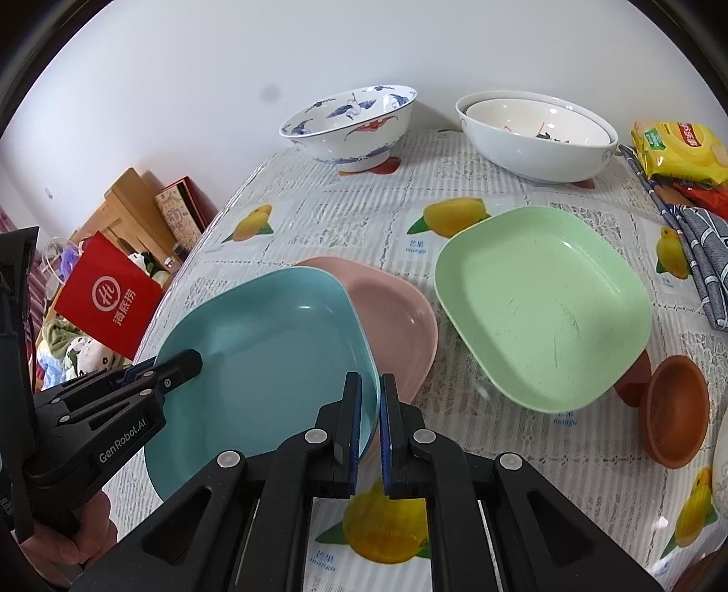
distance camera point x=282, y=320
(Unit: centimeters) Return JSON.
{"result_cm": 18.1}
What depth would a depth sensor at the camera report for point x=358, y=402? (Unit: centimeters) Return JSON.
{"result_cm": 9.8}
Point x=263, y=473 to point x=282, y=320, how far? (Unit: centimeters) Return JSON.
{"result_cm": 12.6}
Depth-wise, which is further back, point x=508, y=467 or point x=516, y=380? Return JSON.
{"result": "point x=516, y=380"}
How far does the camera sit from point x=261, y=129? (Unit: centimeters) Return JSON.
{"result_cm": 42.3}
Could you tell me how far apart point x=434, y=391 and point x=261, y=129 really are? (Unit: centimeters) Return JSON.
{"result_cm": 53.3}
